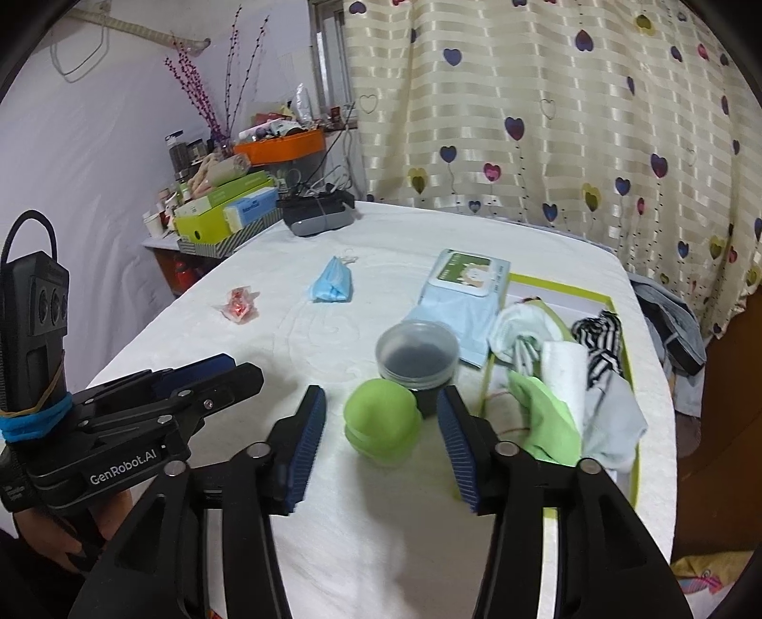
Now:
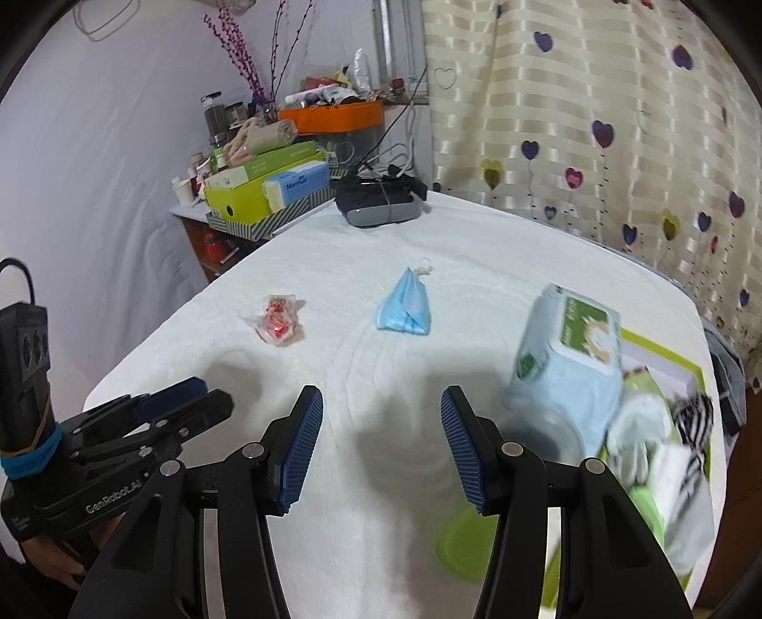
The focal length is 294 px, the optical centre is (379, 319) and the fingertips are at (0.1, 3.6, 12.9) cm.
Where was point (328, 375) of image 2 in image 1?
[275, 336]
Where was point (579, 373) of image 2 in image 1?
[454, 296]
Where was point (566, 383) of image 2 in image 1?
[443, 305]
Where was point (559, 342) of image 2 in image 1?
[436, 278]
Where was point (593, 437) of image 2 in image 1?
[477, 346]
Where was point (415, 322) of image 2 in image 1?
[338, 292]
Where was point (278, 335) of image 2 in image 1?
[238, 314]
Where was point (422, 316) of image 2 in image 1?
[343, 286]
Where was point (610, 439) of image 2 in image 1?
[492, 344]
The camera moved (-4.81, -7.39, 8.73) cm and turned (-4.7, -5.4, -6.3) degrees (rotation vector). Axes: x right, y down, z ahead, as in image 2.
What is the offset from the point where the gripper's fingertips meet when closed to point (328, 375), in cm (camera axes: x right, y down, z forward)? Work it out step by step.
In image 1: (275, 336)
Lens distortion: small
With the camera's turn undone = (275, 336) rotated by (4.7, 5.4, 6.3) degrees = (305, 302)
Parallax in y = 302 - 375 = -73 px
Pixels from centre = 302 - 319 = -17 px
Depth = (focal length * move down - pixels from centre * move ahead) / parallax = (294 * (-7.39) - (-17) * 8.73) / (-73) = (-2172.66 - (-148.41)) / (-73) = -2024.25 / (-73) = 27.7 cm
Right of the camera = (x - centre x) * depth / focal length = (328 - 379) * 27.7 / 294 = -4.8 cm
Down from the camera = (y - centre y) * depth / focal length = (375 - 319) * 27.7 / 294 = 5.3 cm
Offset = (right, down, depth) - fingertips = (-4.8, 5.3, 27.7) - (0.1, 3.6, 12.9) = (-4.9, 1.7, 14.8) cm
Between the fingers? no
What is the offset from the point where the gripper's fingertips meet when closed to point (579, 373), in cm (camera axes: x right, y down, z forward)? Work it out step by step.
In image 1: (454, 296)
Lens distortion: too large to triangulate
Depth by eye ~ 17.7 cm
Right of the camera ~ 14.8 cm
Down from the camera ~ 4.0 cm
Offset = (right, down, depth) - fingertips = (14.8, 4.0, 17.7) - (0.1, 3.6, 12.9) = (14.7, 0.4, 4.8) cm
Between the fingers? no
